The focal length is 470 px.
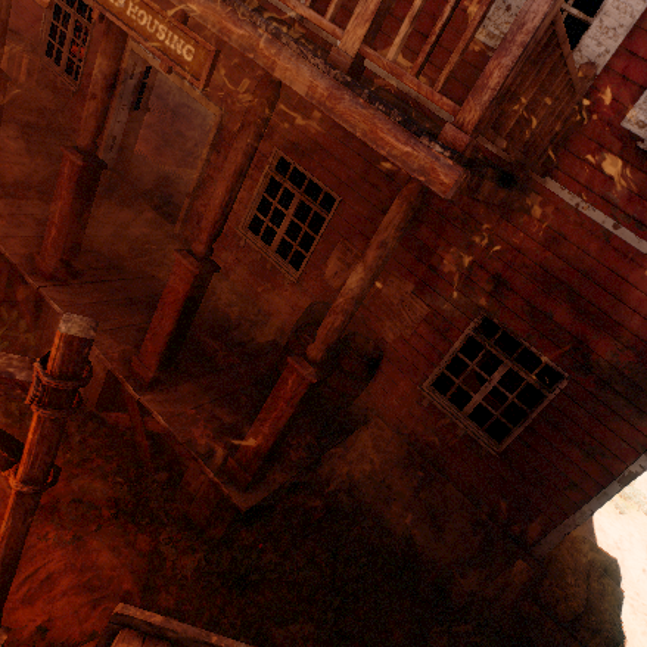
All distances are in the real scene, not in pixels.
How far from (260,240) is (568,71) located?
17.5ft

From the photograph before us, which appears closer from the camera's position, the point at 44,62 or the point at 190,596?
the point at 190,596

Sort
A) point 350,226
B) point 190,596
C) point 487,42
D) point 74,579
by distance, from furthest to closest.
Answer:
point 350,226 → point 487,42 → point 190,596 → point 74,579

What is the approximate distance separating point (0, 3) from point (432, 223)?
5672 millimetres

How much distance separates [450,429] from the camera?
6604 millimetres

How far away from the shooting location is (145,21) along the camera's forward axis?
407 cm

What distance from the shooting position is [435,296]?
6423mm

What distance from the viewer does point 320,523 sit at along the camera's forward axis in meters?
5.74

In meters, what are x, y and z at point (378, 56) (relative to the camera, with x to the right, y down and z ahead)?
(0.37, -1.74, 3.13)

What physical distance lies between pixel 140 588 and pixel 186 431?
1570 millimetres

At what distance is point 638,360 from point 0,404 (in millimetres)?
7309

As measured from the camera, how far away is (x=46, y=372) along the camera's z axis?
94.9 inches

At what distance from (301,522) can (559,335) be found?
401cm

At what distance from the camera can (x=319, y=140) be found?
702cm

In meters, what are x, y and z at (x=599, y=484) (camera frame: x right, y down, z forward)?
(3.52, 2.05, 5.61)

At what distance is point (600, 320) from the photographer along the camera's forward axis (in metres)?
5.33

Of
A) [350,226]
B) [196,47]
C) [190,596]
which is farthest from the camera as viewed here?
[350,226]

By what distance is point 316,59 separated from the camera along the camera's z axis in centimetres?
319

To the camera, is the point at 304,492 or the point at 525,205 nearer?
the point at 525,205

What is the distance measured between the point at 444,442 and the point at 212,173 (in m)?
5.78

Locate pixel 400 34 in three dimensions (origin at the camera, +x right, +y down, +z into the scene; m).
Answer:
(0.50, -1.84, 3.05)

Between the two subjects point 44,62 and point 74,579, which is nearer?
point 74,579

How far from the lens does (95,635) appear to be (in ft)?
14.1
